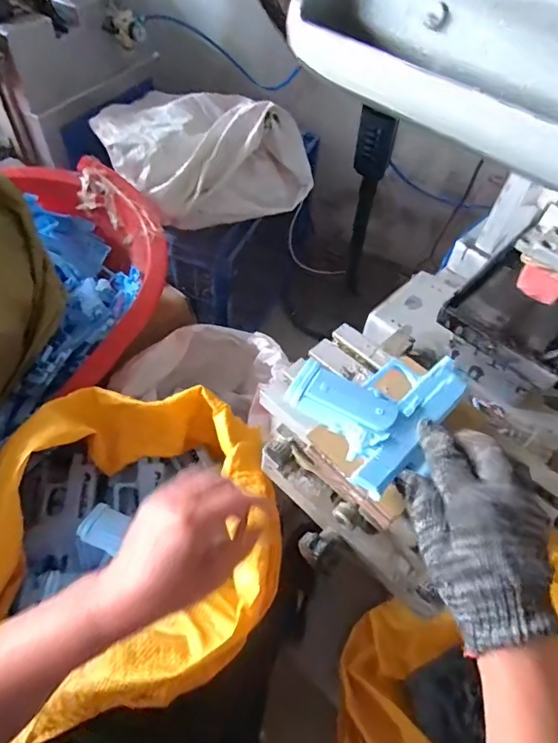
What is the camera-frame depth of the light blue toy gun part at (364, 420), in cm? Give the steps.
Opposite edges: (284, 396), (462, 396)
True span parallel to the image plane ≈ 13.9 cm
Apparent span = 462 − 284 = 178 px
Focal length ≈ 470 px
Distance from the camera = focal length × true span / apparent span = 470 × 13.9 / 178 = 36.7 cm
